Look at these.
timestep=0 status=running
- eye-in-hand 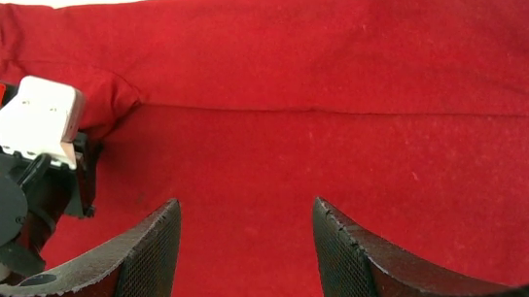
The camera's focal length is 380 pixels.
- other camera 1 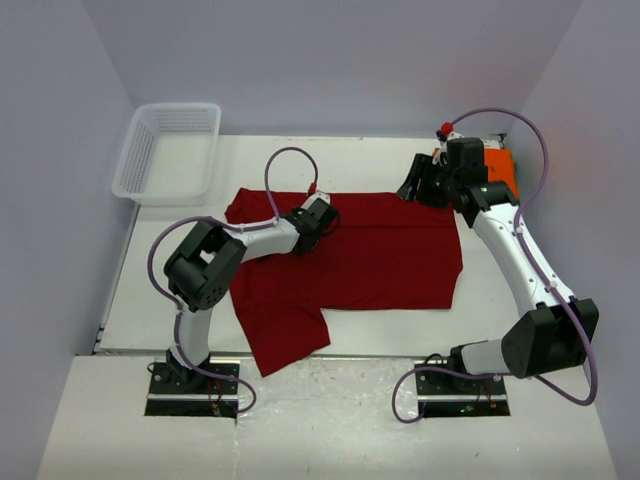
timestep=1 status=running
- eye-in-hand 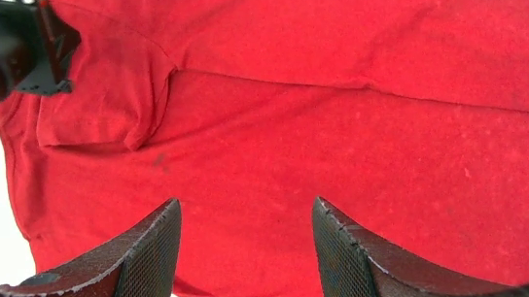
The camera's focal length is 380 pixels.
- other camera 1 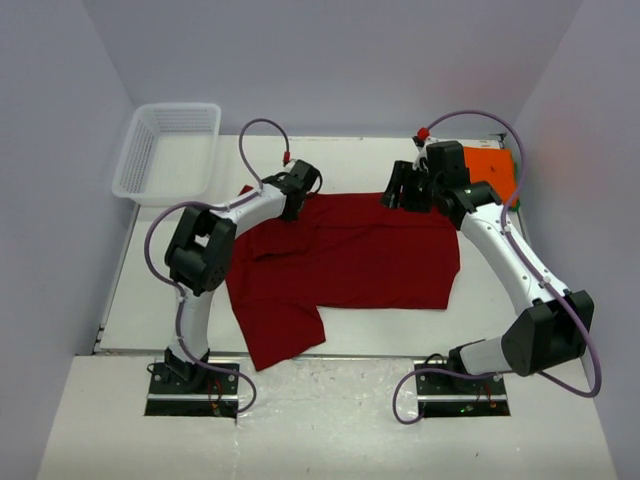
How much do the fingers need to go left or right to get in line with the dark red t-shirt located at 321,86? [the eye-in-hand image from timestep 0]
2.5 inches to the right
